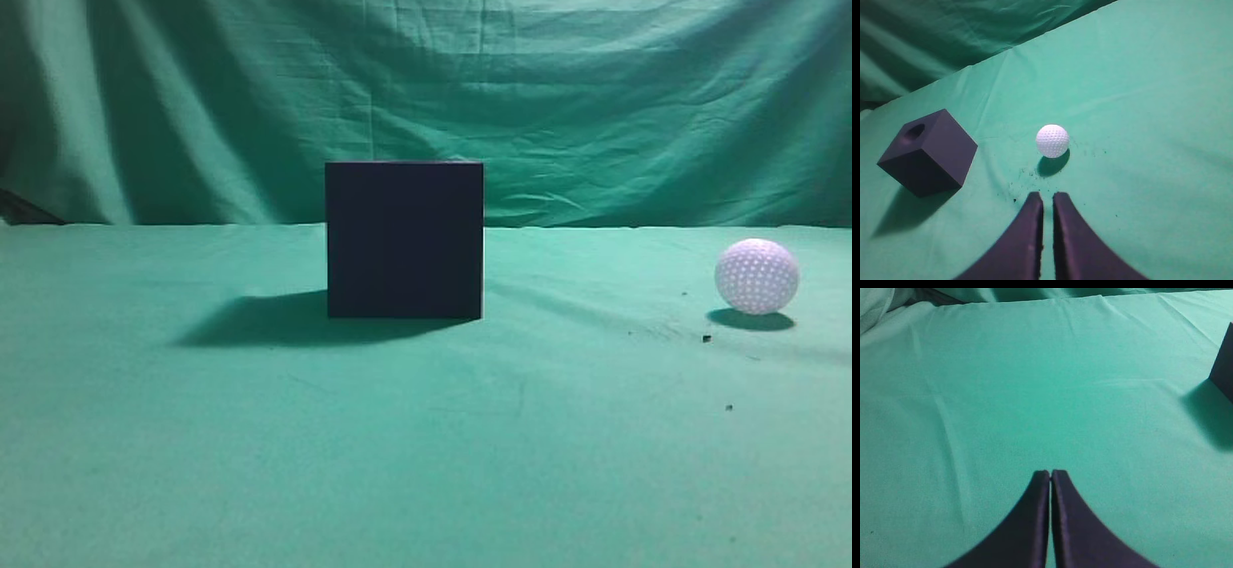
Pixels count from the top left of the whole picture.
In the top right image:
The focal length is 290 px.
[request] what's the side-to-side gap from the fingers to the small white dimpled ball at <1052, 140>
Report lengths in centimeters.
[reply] 1.0 centimeters right.
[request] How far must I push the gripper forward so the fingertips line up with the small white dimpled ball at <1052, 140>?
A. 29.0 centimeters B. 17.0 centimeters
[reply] B
